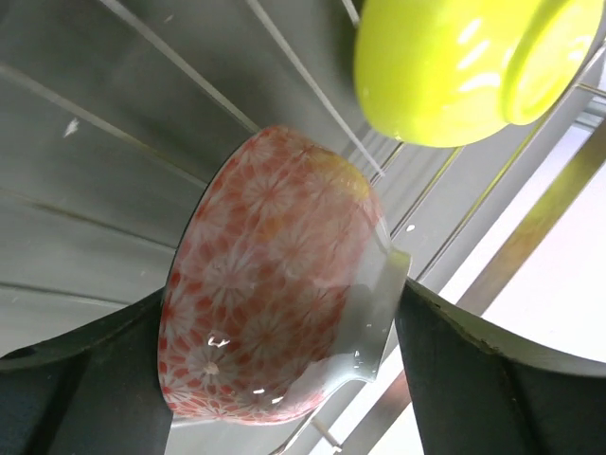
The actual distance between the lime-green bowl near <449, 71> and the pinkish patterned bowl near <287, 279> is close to 10 centimetres.
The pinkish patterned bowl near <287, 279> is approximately 6 centimetres in width.
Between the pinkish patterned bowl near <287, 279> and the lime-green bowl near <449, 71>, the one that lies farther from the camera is the lime-green bowl.
